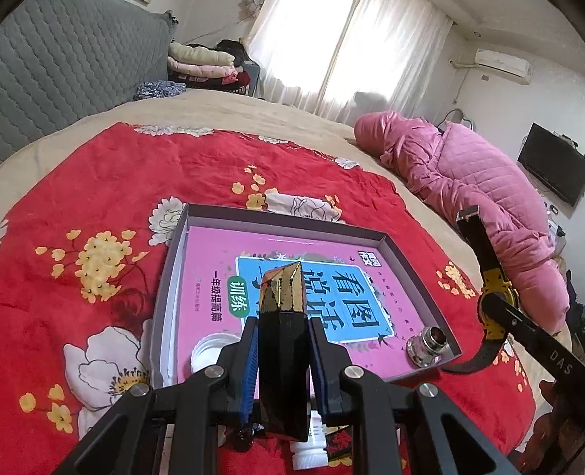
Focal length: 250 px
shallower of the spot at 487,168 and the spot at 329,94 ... the spot at 487,168
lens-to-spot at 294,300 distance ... 11 cm
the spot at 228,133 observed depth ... 62 cm
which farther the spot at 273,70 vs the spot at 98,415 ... the spot at 273,70
